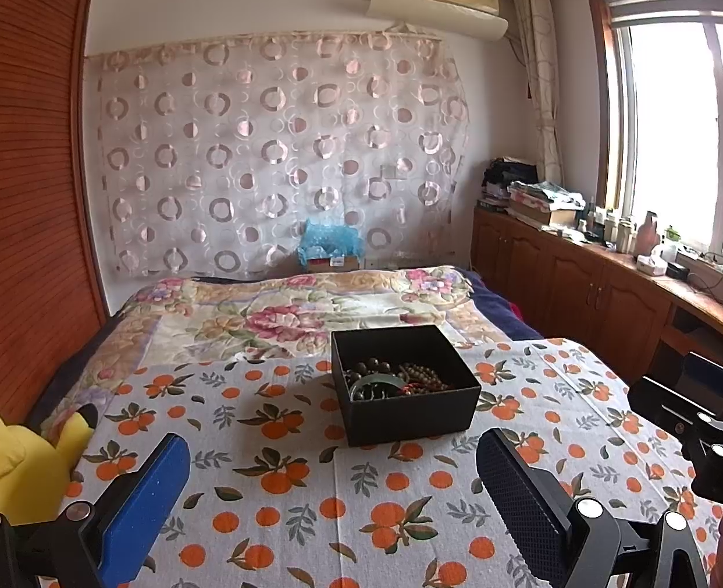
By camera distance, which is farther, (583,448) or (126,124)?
(126,124)

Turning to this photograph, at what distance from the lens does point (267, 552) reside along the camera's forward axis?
204mm

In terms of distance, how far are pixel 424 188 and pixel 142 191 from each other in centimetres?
172.3

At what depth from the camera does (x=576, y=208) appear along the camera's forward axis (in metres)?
1.664

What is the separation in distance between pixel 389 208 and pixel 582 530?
221.4cm

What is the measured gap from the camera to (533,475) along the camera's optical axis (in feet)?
0.252

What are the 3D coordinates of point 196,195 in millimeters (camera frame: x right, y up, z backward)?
(-949, 599, -1894)

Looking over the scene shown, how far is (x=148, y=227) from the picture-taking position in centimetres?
187.6

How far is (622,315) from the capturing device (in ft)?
3.954

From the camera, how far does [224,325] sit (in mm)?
1147

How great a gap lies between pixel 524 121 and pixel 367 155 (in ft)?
3.913

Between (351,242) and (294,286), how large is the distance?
78.3 centimetres

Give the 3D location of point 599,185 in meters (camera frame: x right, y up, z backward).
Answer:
(1.374, 0.659, -1.663)

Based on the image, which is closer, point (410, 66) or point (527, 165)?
point (410, 66)

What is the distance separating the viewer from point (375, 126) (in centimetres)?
198.9

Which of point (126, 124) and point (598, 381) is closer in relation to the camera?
point (598, 381)

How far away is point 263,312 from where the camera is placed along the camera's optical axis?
124.8 centimetres

